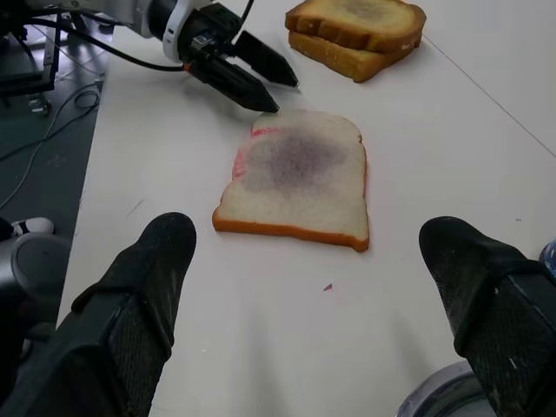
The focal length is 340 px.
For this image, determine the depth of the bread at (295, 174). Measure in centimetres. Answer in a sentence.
In this image, the depth of the bread at (295, 174) is roughly 26.5 cm.
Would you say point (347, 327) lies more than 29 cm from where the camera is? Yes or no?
No
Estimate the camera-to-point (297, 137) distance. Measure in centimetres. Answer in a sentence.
The camera is separated from point (297, 137) by 29.1 cm.
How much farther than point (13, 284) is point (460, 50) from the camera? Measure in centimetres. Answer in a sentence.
Depth-wise, point (460, 50) exceeds point (13, 284) by 6.3 cm.
